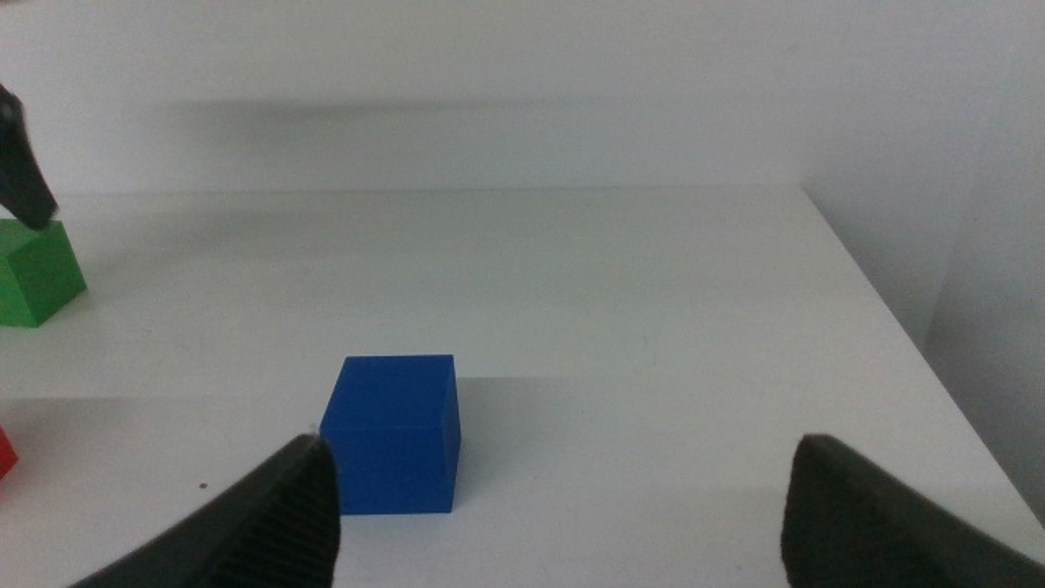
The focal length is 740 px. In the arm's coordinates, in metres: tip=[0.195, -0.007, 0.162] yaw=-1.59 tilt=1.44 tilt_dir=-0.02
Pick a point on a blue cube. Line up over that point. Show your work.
Blue cube: pixel (392, 433)
Where the gripper would land: below the picture
Gap right in the picture: about -0.060 m
Gap up in the picture: about 0.140 m
Picture right, in the arm's axes = (cos(yaw), sin(yaw)) = (cos(-1.59), sin(-1.59)) = (-0.019, -1.000)
Picture up, in the arm's axes = (-sin(yaw), cos(yaw)) = (1.000, -0.019)
Move = gap right * picture right + gap up * picture up = -0.060 * (-0.019, -1.000) + 0.140 * (1.000, -0.019) = (0.141, 0.057) m
Target = tip + move = (0.195, -0.007) + (0.141, 0.057) = (0.336, 0.050) m
Length of the move = sqrt(0.141^2 + 0.057^2) = 0.152 m
Lined up before moving (within 0.02 m)? 0.152 >= 0.02, so no
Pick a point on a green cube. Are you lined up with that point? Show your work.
Green cube: pixel (33, 268)
Where the gripper would land: below the picture
Gap right in the picture: about -0.306 m
Gap up in the picture: about 0.313 m
Picture right, in the arm's axes = (cos(yaw), sin(yaw)) = (cos(-1.59), sin(-1.59)) = (-0.019, -1.000)
Picture up, in the arm's axes = (-sin(yaw), cos(yaw)) = (1.000, -0.019)
Move = gap right * picture right + gap up * picture up = -0.306 * (-0.019, -1.000) + 0.313 * (1.000, -0.019) = (0.319, 0.300) m
Target = tip + move = (0.195, -0.007) + (0.319, 0.300) = (0.514, 0.293) m
Length of the move = sqrt(0.319^2 + 0.300^2) = 0.438 m
Lined up (within 0.02 m)? 0.438 >= 0.02, so no
